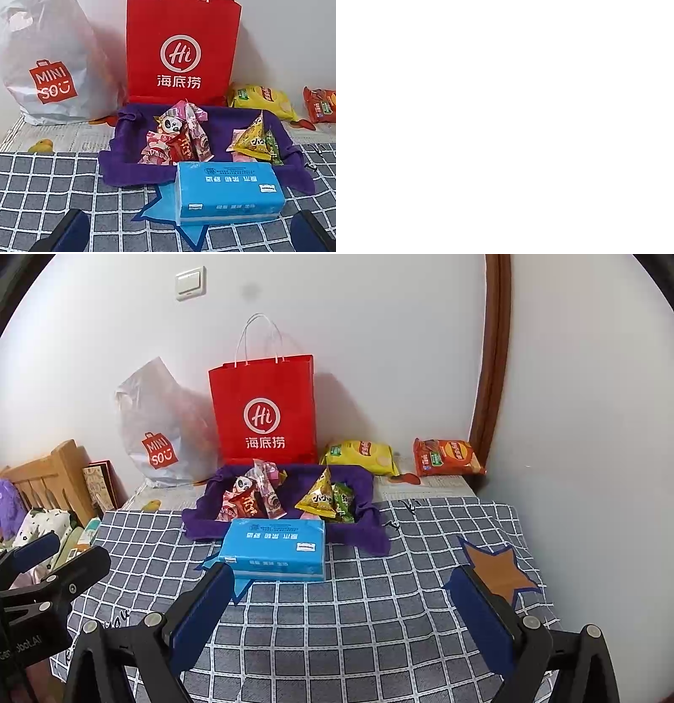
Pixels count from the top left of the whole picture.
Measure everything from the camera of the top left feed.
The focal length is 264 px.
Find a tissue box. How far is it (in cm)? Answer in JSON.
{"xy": [229, 193], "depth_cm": 35.9}
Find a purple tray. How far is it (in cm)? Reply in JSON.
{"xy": [126, 172], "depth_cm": 40.7}
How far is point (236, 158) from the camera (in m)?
0.478
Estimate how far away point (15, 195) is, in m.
0.369
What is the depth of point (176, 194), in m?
0.403
